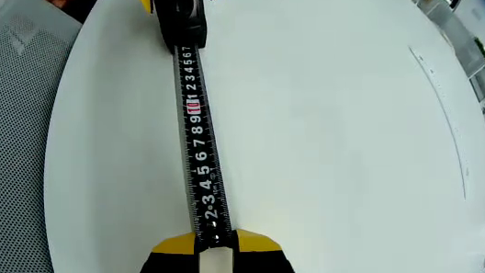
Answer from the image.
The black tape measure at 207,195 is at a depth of 4.9 in.
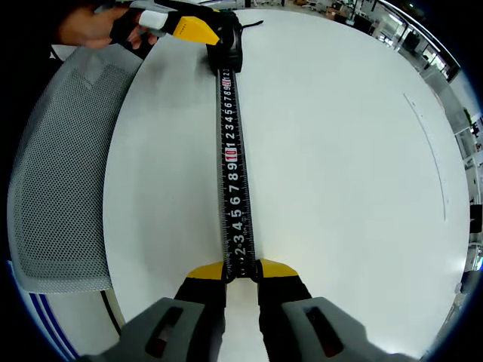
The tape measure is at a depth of 4.6 in.
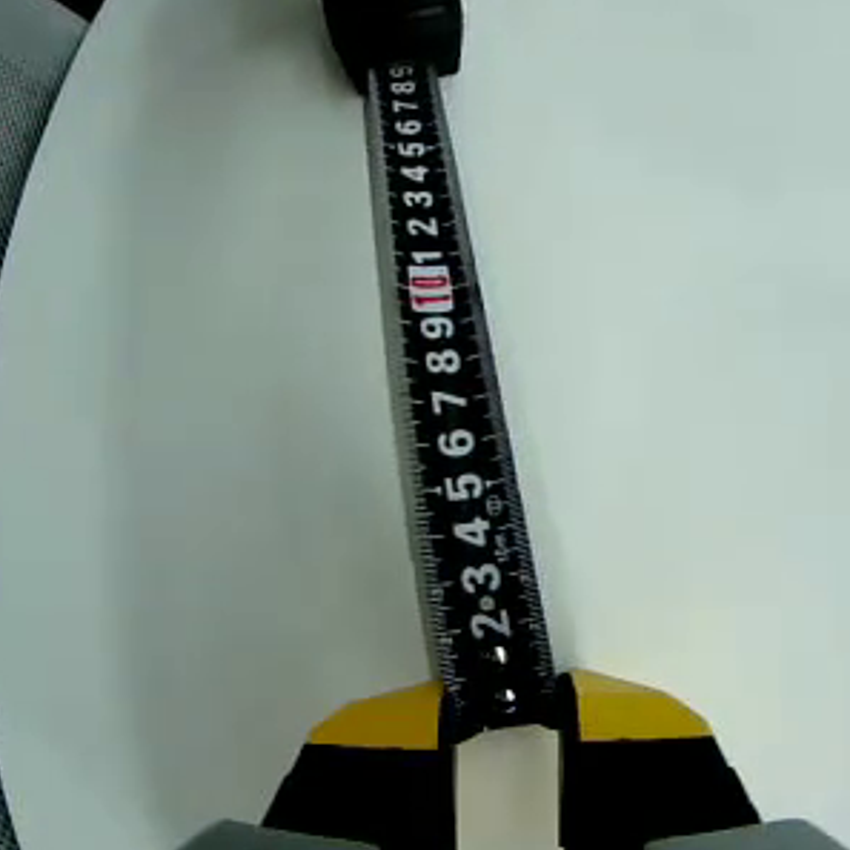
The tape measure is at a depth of 4.9 in.
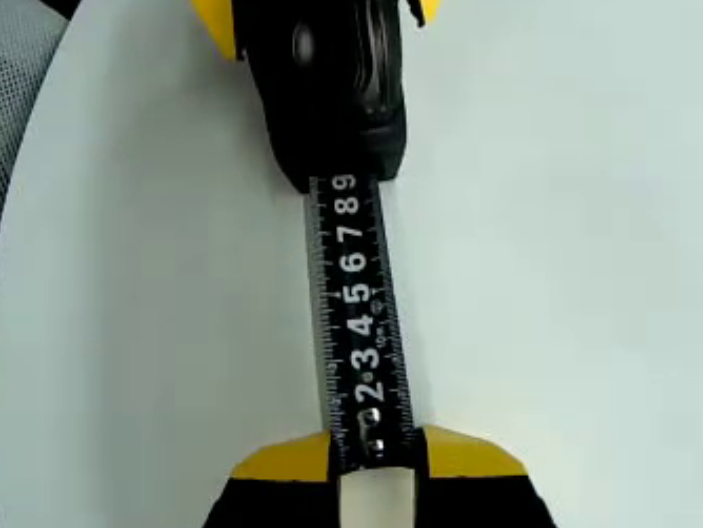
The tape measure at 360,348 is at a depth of 4.9 in.
